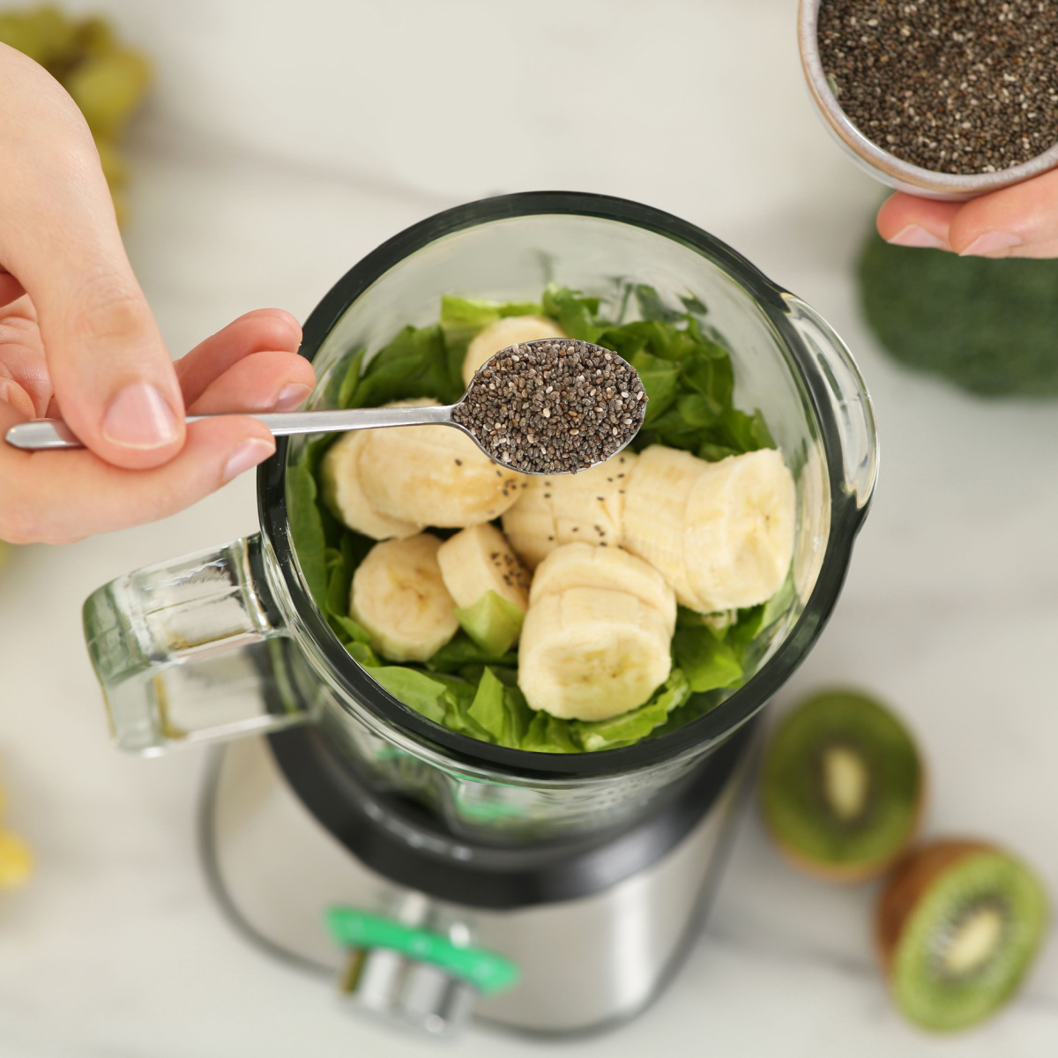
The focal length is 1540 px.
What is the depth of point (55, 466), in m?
0.308
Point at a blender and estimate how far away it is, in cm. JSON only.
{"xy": [428, 794], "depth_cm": 41.3}
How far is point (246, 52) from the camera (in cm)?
52.5
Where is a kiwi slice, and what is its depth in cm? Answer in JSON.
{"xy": [841, 786], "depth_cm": 49.4}
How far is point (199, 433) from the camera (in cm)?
30.9
